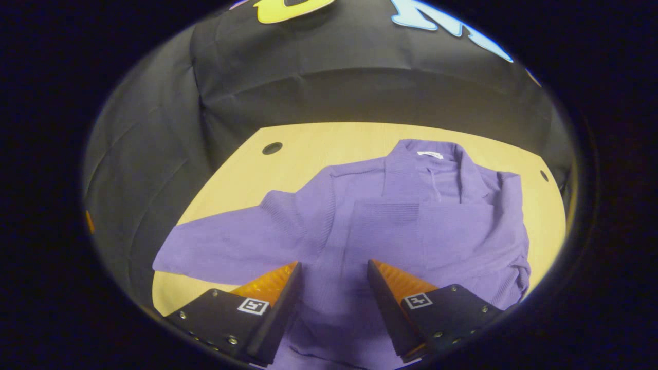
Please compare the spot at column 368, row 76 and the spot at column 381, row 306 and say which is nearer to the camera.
The spot at column 381, row 306
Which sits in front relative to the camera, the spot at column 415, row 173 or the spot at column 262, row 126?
The spot at column 415, row 173
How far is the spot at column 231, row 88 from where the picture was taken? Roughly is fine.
Around 38cm
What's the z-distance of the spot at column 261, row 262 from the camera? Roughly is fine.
Around 19cm
